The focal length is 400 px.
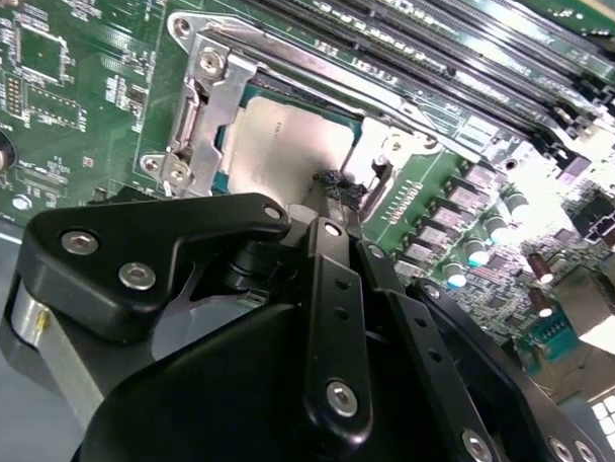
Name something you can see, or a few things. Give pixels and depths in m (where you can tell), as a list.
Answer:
- bare wire lever (312, 49)
- thin silvery cpu cover (216, 109): 0.138 m

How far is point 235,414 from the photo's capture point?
62mm

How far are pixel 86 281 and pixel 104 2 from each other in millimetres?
104

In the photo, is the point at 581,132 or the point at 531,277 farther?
the point at 531,277

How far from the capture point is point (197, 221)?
9.4 centimetres

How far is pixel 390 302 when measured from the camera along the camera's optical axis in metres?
0.097

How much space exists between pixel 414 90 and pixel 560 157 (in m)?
0.052

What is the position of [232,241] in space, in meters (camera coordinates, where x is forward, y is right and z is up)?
(0.102, -0.019, -0.003)

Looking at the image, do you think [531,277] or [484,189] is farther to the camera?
[531,277]

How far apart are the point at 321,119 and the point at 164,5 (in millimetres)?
61

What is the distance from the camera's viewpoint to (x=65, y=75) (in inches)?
5.56

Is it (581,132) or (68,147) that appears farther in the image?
(68,147)

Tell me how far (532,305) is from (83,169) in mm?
213

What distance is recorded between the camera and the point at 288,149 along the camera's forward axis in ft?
0.473

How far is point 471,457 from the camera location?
6.3 centimetres

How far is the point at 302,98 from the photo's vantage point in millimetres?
136

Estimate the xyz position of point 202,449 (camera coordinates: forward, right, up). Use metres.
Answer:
(0.055, -0.015, -0.030)

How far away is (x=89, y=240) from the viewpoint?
75 mm
